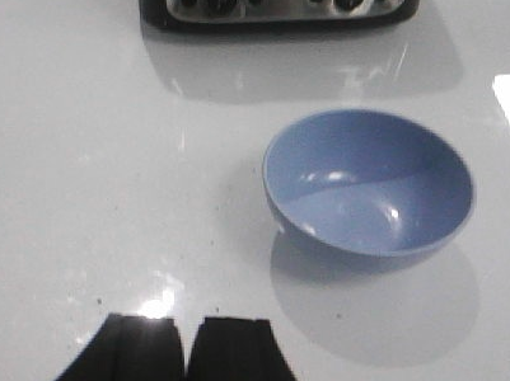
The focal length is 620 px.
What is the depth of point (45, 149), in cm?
50.9
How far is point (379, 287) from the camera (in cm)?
41.6
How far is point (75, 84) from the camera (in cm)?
56.4
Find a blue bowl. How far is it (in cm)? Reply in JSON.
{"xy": [361, 182], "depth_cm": 46.9}
